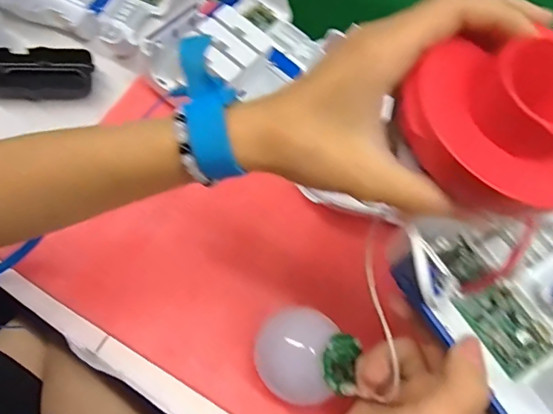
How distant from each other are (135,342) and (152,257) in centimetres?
7.1

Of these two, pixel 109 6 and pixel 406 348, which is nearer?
pixel 406 348

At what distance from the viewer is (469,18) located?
20.2cm

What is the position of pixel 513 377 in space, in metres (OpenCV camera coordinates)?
(0.116, 0.085, 0.273)

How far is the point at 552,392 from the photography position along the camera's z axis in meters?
0.272

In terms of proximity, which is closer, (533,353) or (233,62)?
(533,353)

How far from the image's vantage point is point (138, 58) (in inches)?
19.15

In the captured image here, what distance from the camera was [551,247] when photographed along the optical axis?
287 millimetres

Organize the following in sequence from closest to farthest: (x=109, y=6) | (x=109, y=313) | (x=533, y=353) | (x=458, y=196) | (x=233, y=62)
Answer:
1. (x=458, y=196)
2. (x=533, y=353)
3. (x=109, y=313)
4. (x=233, y=62)
5. (x=109, y=6)

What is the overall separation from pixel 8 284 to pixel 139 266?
0.106 m

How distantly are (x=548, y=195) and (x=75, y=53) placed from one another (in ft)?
1.418

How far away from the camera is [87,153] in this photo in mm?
238

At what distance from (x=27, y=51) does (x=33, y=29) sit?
0.054 metres

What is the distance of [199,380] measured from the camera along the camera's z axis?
0.349 metres

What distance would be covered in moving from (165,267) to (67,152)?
172mm

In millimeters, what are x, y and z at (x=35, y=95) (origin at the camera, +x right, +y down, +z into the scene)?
(-241, -111, 433)

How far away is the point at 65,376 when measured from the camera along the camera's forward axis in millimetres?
486

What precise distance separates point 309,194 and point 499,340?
16.8 cm

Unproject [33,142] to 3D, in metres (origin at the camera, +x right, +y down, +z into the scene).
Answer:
(-0.134, -0.035, 0.240)

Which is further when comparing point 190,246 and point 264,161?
point 190,246

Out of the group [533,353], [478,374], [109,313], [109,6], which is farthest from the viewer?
[109,6]

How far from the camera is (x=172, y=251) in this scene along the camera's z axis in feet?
1.294

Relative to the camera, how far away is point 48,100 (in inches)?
17.45
